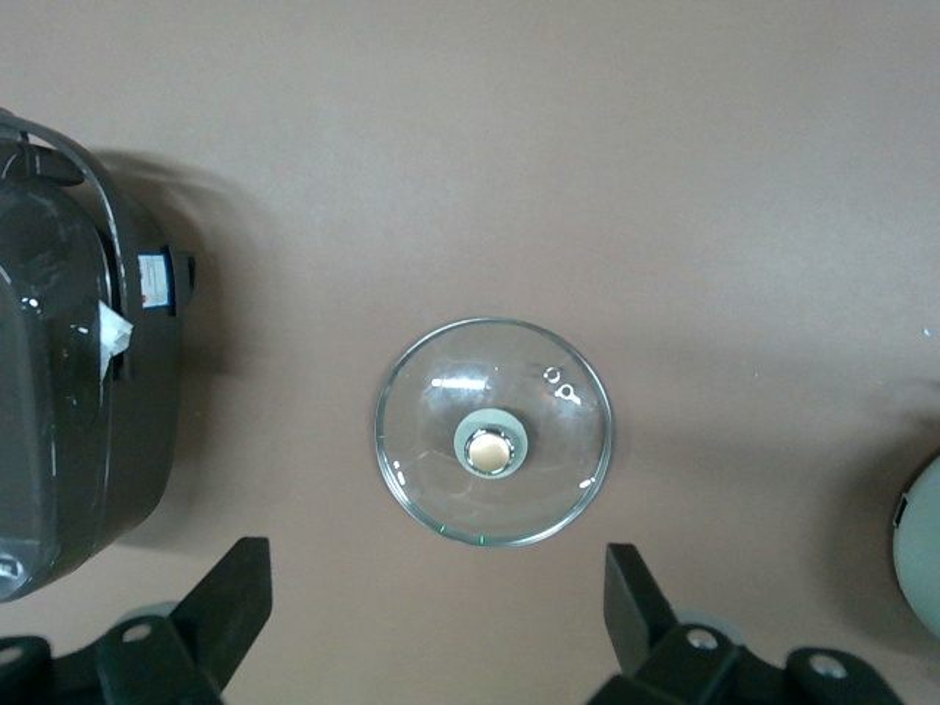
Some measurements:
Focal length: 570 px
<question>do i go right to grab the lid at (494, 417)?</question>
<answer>yep</answer>
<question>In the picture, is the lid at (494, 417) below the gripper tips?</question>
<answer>nope</answer>
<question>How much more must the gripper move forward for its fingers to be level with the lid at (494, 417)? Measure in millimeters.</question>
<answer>376mm</answer>
